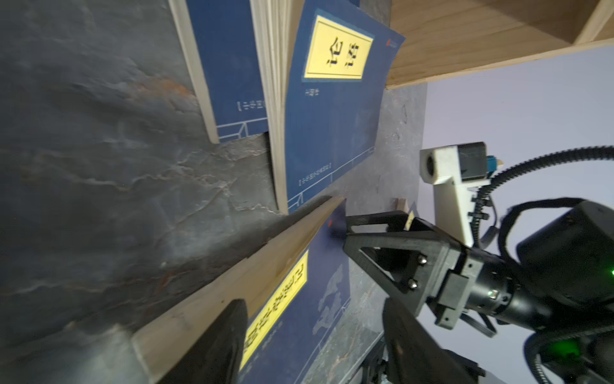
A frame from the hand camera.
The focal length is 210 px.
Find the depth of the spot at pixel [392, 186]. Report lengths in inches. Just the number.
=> 16.4
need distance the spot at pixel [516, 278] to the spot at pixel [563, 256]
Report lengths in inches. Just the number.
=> 1.7
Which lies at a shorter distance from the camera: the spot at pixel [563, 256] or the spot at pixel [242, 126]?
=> spot at pixel [242, 126]
